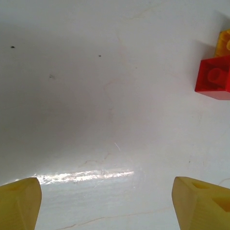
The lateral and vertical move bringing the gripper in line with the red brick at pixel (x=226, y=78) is 10.3 centimetres right and 3.1 centimetres up.
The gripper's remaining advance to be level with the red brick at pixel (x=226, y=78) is 9.1 centimetres.
